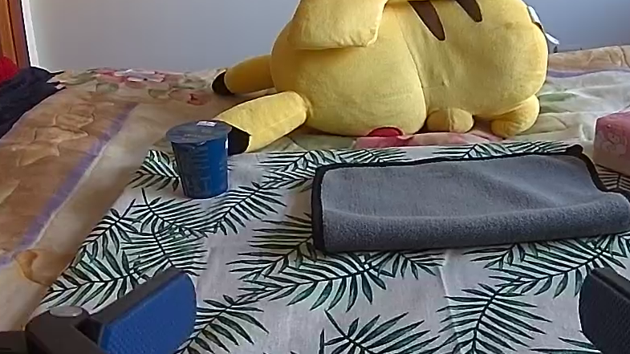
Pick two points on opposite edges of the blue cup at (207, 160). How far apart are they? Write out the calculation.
Actual span ≈ 5.4 cm
Edges: (174, 160), (228, 160)
Span in the image = 228 - 174 = 54 px
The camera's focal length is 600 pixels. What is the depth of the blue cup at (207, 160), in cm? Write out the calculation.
Depth = focal length * actual span / span in the image = 600 * 5.4 / 54 = 60.0 cm
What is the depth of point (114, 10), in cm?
171.8
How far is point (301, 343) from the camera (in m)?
0.38
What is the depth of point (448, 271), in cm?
45.6
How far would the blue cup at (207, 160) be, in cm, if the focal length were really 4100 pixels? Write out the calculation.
Depth = focal length * actual span / span in the image = 4100 * 5.4 / 54 = 410.0 cm
